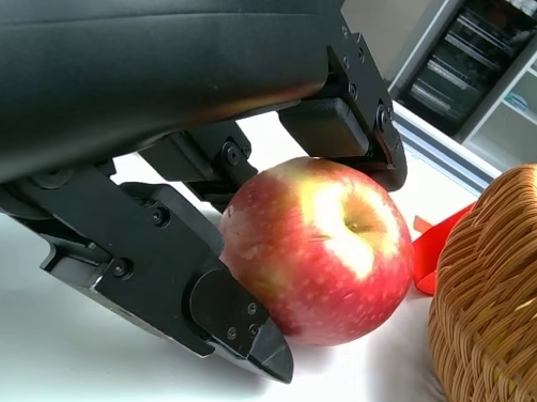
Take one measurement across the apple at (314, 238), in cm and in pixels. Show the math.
Real size ≈ 6.6 cm
Endpoints: (259, 174), (385, 320)
Size in pixels = √((385 − 259)² + (320 − 174)²) = 193 px
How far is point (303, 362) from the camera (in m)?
0.167
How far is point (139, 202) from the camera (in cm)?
9.0
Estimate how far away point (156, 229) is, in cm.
9.0
